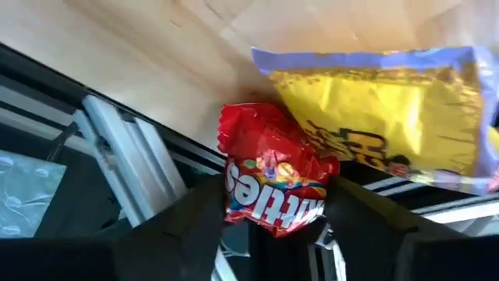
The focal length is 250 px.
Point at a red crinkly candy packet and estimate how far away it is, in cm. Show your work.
Position in the image: (277, 172)
Opposite edges: (278, 109), (278, 236)
Span in pixels = 236 - 109 = 127 px
Physical span ~ 4.9 cm
Distance = focal length * physical span / span in pixels = 250 * 4.9 / 127 = 9.6 cm
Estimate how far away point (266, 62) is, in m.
0.075
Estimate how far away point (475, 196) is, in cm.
13.0
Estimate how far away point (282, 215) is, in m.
0.095
